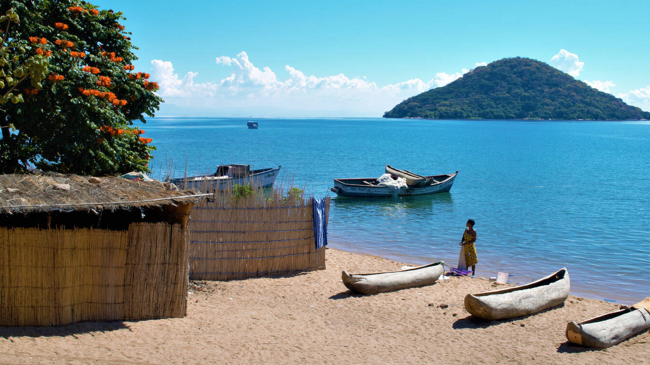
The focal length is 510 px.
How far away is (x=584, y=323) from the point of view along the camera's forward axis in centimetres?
852

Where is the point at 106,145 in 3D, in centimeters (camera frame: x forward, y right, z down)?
(1197, -514, -87)

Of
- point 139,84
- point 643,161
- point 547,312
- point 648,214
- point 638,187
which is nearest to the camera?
point 547,312

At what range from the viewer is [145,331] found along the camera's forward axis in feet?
25.3

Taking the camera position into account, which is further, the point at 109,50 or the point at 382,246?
the point at 382,246

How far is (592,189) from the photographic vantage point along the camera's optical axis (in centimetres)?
3644

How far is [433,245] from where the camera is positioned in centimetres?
1858

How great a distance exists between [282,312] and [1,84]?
6062 millimetres

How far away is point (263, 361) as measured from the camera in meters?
7.20

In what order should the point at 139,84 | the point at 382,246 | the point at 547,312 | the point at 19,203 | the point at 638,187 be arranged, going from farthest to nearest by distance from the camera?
the point at 638,187 → the point at 382,246 → the point at 139,84 → the point at 547,312 → the point at 19,203

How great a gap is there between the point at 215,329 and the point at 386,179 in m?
22.0

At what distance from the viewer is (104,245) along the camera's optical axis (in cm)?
762

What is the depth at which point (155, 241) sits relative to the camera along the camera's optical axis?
7913 mm

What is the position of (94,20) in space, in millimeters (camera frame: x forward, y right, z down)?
(13344, -6074, -4276)

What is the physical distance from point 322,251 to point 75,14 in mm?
8677

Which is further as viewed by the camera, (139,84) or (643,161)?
(643,161)

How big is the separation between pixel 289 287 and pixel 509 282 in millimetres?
6112

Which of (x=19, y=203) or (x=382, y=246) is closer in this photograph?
(x=19, y=203)

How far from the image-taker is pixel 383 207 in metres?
26.8

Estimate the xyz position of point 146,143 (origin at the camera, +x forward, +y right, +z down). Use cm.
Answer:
(1438, -504, -110)

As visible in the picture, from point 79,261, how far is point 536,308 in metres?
8.10

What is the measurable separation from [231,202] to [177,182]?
2438mm

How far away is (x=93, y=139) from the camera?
463 inches
